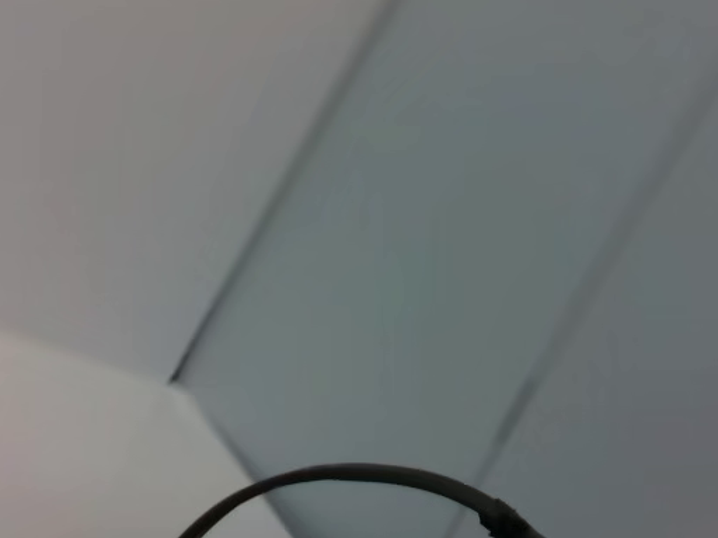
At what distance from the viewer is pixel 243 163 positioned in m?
0.808

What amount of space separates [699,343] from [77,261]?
1.757 feet

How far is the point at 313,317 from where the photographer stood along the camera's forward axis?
0.731m

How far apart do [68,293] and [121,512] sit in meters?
0.275

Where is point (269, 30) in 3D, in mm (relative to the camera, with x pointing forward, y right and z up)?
(772, -80, 214)

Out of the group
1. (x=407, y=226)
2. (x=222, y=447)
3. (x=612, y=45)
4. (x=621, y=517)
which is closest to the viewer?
(x=621, y=517)

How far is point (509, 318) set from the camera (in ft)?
1.857

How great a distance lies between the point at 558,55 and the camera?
61.2 centimetres

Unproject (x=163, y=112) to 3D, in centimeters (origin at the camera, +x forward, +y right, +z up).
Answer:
(75.4, -17.1, 13.7)

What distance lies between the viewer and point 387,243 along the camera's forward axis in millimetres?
688

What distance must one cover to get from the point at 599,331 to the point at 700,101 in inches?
5.86

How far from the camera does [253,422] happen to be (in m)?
0.749

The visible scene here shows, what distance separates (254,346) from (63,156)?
23.2cm

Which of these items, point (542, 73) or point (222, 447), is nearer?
point (542, 73)

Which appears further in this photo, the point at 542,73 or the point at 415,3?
the point at 415,3

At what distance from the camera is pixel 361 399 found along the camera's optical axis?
65.5 centimetres

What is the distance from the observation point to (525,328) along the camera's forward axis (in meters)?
0.552

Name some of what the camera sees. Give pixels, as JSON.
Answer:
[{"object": "handle", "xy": [349, 474]}]
